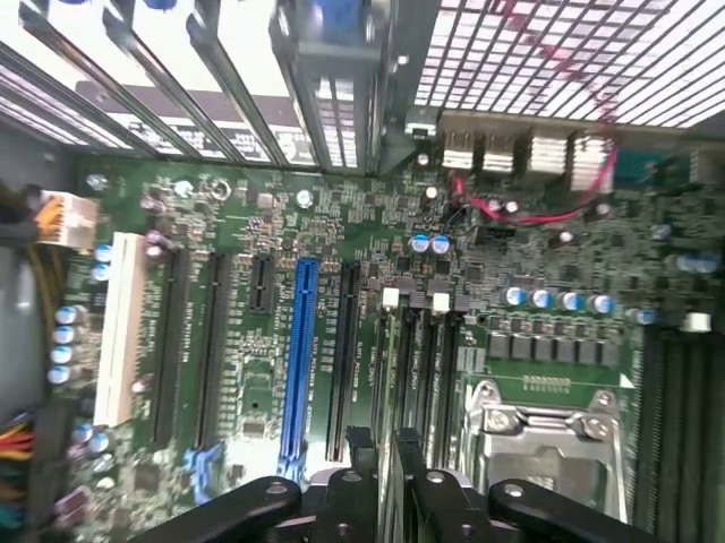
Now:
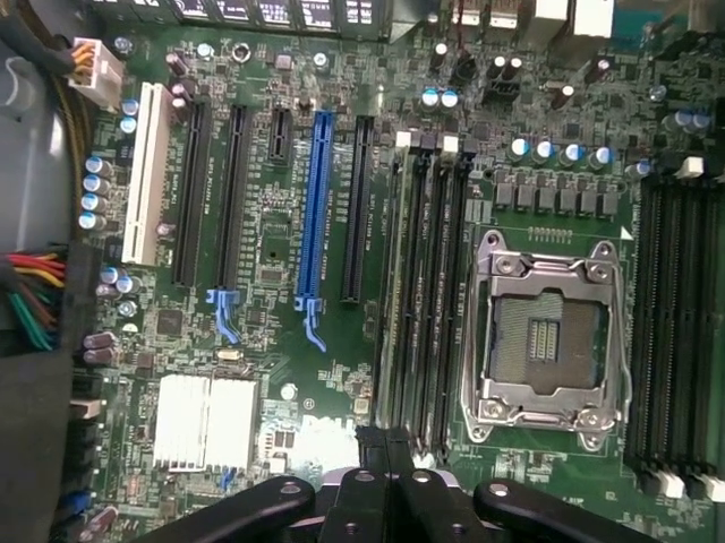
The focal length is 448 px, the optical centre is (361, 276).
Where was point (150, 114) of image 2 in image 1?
[123, 265]
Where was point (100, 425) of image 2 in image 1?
out of view
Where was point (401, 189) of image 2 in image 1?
[390, 337]
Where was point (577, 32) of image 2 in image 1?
[574, 186]
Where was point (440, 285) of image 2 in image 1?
[430, 439]
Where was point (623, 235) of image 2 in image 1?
[623, 383]
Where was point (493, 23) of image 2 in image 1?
[487, 166]
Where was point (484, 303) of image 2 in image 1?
[476, 460]
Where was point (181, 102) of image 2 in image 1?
[157, 250]
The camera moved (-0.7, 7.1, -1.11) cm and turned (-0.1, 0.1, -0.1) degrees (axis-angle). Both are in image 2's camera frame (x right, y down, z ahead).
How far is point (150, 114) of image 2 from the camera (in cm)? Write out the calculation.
Same point in image 1: (123, 265)
Lens distortion: small
With the camera's turn undone = (123, 265) rotated by (0.1, -0.1, 0.1) degrees = (122, 264)
Disparity in y = 264 - 114 = 150 px
Pixels from centre = 264 - 276 = -12 px
Depth = (focal length × move down - pixels from centre × move ahead) / disparity = (448 × 7.1 - (-12) × (-1.11)) / 150 = (3180.8 - 13.32) / 150 = 3167.48 / 150 = 21.1 cm
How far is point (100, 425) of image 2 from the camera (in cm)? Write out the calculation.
Same point in image 1: out of view, so can't triangulate
Depth by eye ≈ 21.5 cm
